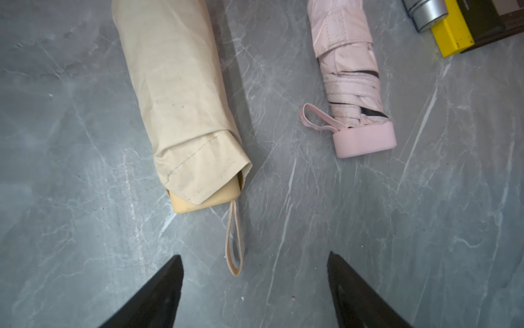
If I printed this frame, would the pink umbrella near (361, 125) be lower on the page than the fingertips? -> No
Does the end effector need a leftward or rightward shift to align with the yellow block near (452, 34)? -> Right
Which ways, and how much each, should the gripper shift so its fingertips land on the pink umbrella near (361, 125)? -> Right 9.2cm / up 4.1cm / forward 9.9cm
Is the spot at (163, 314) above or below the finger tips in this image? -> Below
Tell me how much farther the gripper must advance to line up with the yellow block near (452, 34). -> About 19.0cm
